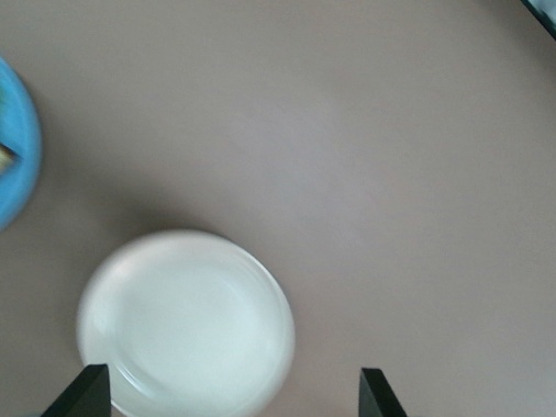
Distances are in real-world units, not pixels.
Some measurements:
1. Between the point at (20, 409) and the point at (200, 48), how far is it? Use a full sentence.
In the real scene, the point at (200, 48) and the point at (20, 409) are separated by 40.1 cm, point to point.
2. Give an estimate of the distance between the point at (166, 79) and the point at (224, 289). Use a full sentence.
From the point at (166, 79) to the point at (224, 289) it is 20.9 cm.
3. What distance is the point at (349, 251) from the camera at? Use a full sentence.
By my estimate, the point at (349, 251) is 43.7 cm from the camera.
